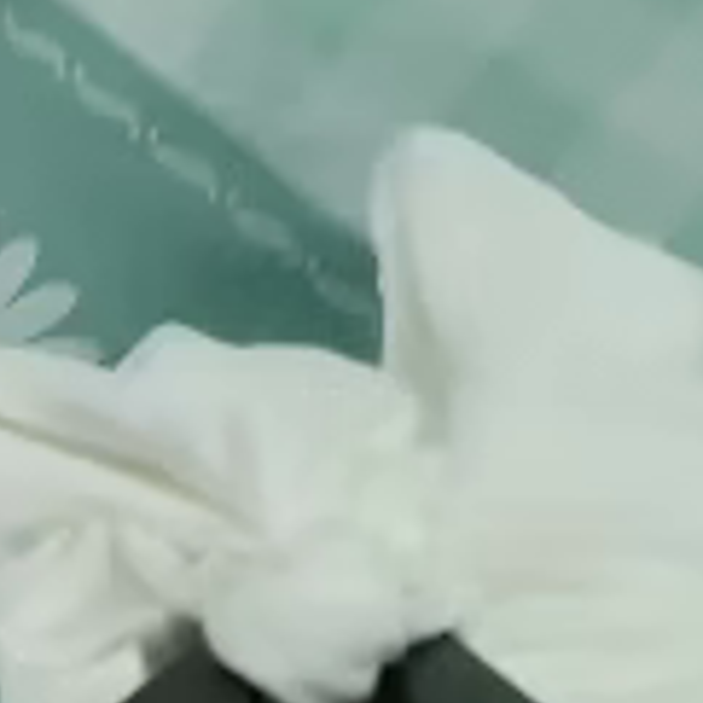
The surface at (415, 20) appears at a camera distance of 44.8 centimetres.
The z-distance from the camera to the surface at (688, 84) is 42.8 centimetres.
The surface at (177, 2) and the surface at (246, 72) sit about 3.7 centimetres from each other.
From the viewpoint of this photo, the surface at (461, 78) is 44.2 centimetres away.
